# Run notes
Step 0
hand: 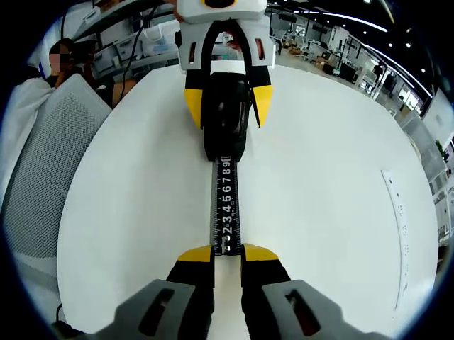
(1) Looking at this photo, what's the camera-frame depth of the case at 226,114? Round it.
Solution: Estimated at 5 in.
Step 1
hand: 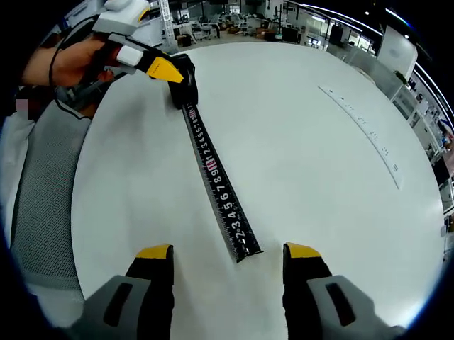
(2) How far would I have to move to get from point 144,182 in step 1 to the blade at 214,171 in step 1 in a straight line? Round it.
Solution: Around 4 in.
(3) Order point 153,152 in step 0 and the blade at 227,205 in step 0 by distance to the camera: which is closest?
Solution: the blade at 227,205 in step 0
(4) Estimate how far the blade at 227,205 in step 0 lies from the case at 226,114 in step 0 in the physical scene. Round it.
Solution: Looks like 3 in.
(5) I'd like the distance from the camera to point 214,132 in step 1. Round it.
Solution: Roughly 8 in from the viewpoint.
